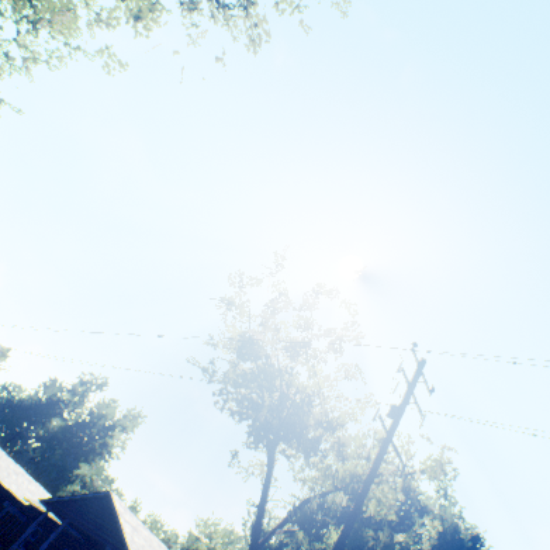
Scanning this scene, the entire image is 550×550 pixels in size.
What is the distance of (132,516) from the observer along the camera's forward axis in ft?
90.1

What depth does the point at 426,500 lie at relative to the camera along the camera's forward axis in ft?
145

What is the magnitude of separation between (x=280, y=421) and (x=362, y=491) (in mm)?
12971

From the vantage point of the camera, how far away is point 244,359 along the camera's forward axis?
25.1 meters

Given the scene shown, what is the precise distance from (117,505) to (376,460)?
66.5 ft

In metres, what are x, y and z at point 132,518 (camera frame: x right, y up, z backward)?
(-8.22, -14.41, -27.24)

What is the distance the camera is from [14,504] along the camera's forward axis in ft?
132

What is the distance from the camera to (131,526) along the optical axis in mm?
25754

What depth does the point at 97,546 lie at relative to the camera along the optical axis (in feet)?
95.0

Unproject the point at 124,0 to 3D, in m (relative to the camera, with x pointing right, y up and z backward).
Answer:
(-4.14, 7.69, -12.98)

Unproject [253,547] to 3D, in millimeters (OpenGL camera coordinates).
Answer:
(-813, -12119, -20048)

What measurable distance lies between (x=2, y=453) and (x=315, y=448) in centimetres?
4236

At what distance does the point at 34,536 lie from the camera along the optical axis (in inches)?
1498

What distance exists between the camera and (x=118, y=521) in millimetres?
24939

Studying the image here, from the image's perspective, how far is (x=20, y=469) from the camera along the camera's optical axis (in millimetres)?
49627

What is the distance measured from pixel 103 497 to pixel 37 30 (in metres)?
26.2
